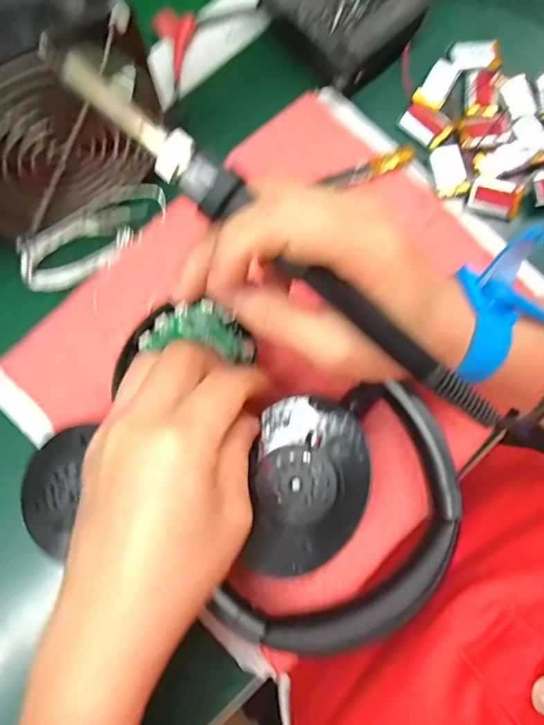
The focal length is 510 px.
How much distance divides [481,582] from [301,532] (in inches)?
3.67

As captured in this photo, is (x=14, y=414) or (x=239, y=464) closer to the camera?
(x=239, y=464)

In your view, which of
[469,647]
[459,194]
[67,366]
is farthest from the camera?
[459,194]

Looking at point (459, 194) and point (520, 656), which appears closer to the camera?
point (520, 656)

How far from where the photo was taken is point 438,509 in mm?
260

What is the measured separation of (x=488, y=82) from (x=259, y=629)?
358 mm

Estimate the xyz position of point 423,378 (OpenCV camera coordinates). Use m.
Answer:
(0.058, 0.006, 0.196)

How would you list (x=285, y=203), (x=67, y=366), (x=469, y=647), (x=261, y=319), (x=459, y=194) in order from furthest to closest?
1. (x=459, y=194)
2. (x=67, y=366)
3. (x=469, y=647)
4. (x=261, y=319)
5. (x=285, y=203)

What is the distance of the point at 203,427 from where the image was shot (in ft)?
0.630

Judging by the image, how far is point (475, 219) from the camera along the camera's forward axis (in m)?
0.322

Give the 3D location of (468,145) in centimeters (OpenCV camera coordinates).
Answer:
(12.7, -14.0, 33.0)

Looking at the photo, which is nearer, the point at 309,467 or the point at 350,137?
the point at 309,467

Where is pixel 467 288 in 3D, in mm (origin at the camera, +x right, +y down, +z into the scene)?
(91, -35, 238)

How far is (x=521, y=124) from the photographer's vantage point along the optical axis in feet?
1.077

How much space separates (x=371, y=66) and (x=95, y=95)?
218 millimetres

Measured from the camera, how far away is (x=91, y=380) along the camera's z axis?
0.288m

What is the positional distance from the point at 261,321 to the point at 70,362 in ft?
0.470

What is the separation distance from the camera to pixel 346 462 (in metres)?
0.262

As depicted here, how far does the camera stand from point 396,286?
0.190 m

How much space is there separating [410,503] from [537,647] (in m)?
0.092

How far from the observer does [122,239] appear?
1.017 feet

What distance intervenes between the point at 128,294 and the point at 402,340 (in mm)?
175

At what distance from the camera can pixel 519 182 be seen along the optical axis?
0.321 m
